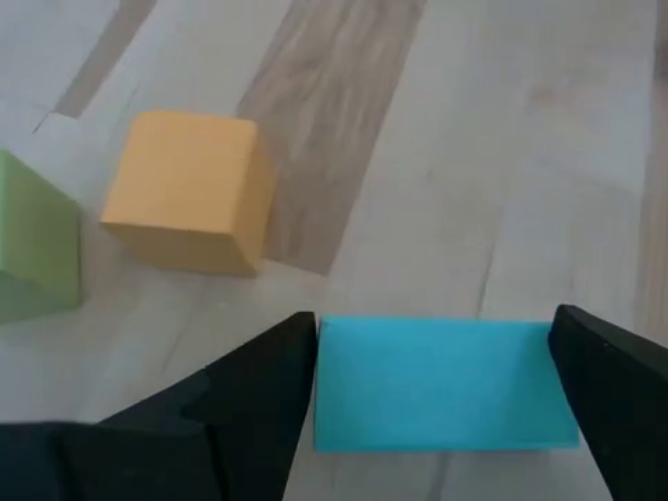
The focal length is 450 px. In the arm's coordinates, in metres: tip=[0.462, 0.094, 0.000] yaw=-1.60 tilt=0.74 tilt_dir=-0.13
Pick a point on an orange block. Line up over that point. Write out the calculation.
Orange block: at (188, 191)
Spot straight below the gripper: (438, 331)
Error right in the picture ≈ -0.056 m
Error up in the picture ≈ 0.024 m
Picture right, in the arm's axes = (cos(yaw), sin(yaw)) = (cos(-1.60), sin(-1.60)) = (-0.029, -1.000)
Picture up, in the arm's axes = (-sin(yaw), cos(yaw)) = (1.000, -0.029)
Move = error right × picture right + error up × picture up = -0.056 × (-0.029, -1.000) + 0.024 × (1.000, -0.029) = (0.026, 0.055) m
Goal = tip + move = (0.462, 0.094) + (0.026, 0.055) = (0.488, 0.149) m
Length of the move = √(0.026² + 0.055²) = 0.061 m
Lined up before moving (within 0.02 m)? 0.061 ≥ 0.02, so no
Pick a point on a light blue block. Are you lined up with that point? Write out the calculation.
Light blue block: at (433, 386)
Spot straight below the gripper: (438, 331)
Error right in the picture ≈ -0.003 m
Error up in the picture ≈ -0.013 m
Picture right, in the arm's axes = (cos(yaw), sin(yaw)) = (cos(-1.60), sin(-1.60)) = (-0.029, -1.000)
Picture up, in the arm's axes = (-sin(yaw), cos(yaw)) = (1.000, -0.029)
Move = error right × picture right + error up × picture up = -0.003 × (-0.029, -1.000) + (-0.013) × (1.000, -0.029) = (-0.013, 0.003) m
Goal = tip + move = (0.462, 0.094) + (-0.013, 0.003) = (0.449, 0.097) m
Length of the move = √((-0.013)² + 0.003²) = 0.013 m
Lined up (within 0.02 m)? 0.013 < 0.02, so yes
